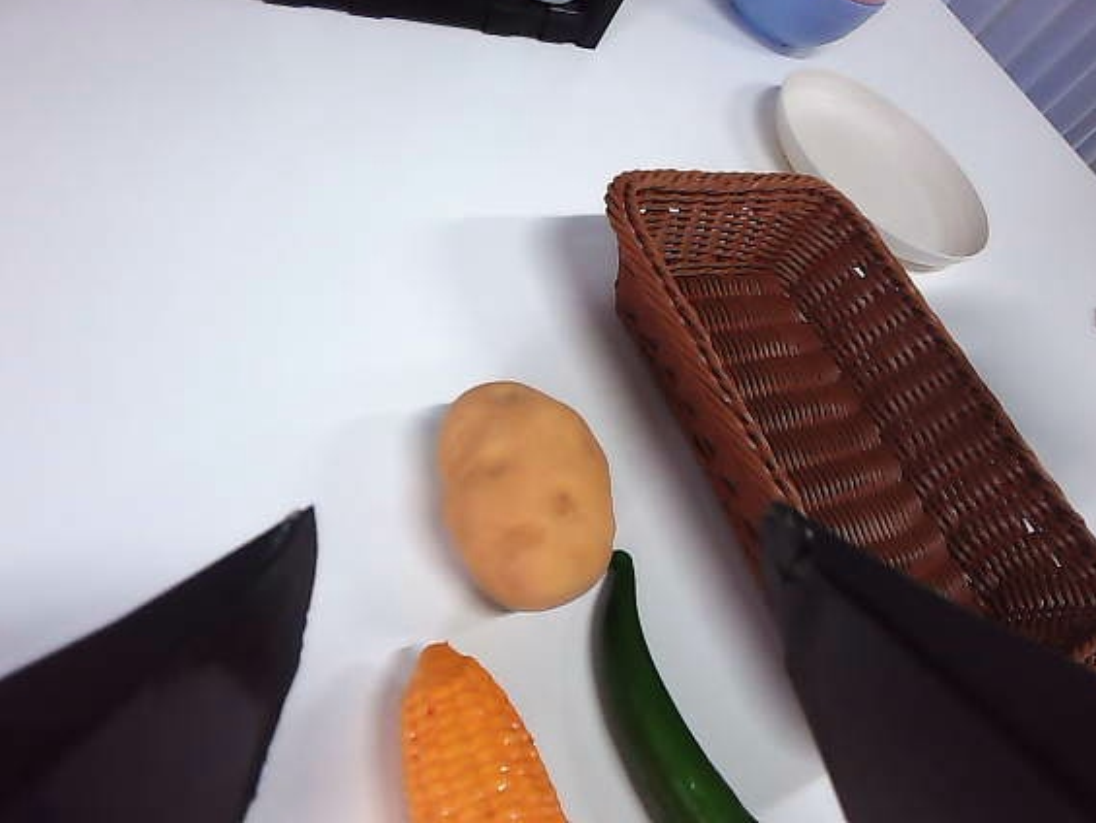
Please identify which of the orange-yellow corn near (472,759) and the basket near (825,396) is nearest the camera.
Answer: orange-yellow corn
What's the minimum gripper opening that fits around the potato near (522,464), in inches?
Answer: 2.4
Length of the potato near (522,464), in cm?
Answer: 8.7
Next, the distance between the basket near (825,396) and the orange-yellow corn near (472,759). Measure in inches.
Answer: 12.0
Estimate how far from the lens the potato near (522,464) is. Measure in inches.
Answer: 12.4
